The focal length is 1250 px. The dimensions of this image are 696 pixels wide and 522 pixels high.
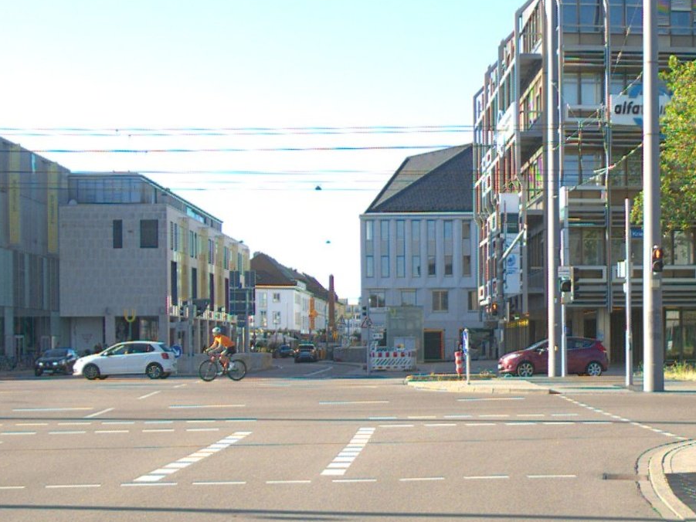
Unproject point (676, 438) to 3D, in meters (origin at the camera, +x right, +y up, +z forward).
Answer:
(4.78, -2.46, 17.73)

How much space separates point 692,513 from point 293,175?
2428 cm

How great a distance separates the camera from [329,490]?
12084 millimetres

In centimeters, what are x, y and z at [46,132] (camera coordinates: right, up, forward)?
(-791, 322, 3455)

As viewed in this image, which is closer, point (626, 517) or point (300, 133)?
point (626, 517)

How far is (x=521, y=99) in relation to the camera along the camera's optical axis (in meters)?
67.1

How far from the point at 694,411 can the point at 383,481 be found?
1192 cm

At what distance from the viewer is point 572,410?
2338 centimetres

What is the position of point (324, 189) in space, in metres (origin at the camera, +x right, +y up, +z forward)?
(-0.69, 2.01, 37.45)

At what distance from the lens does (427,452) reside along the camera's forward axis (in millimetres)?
15679

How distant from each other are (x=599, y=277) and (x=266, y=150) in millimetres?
32733

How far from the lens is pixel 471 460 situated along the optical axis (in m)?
14.7

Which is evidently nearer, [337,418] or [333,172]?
[337,418]

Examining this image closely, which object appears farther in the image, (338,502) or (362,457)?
(362,457)

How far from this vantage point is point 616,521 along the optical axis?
9859 millimetres

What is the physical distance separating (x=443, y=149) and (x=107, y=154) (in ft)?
31.9

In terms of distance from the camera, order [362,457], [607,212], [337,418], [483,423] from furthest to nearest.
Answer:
1. [607,212]
2. [337,418]
3. [483,423]
4. [362,457]

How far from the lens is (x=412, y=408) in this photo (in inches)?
971

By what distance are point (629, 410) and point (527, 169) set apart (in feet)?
167

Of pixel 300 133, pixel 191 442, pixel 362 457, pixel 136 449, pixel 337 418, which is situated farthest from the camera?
pixel 300 133

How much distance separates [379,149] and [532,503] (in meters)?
27.0

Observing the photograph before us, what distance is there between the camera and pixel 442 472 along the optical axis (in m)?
13.5

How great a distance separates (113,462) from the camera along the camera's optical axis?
15.0 metres
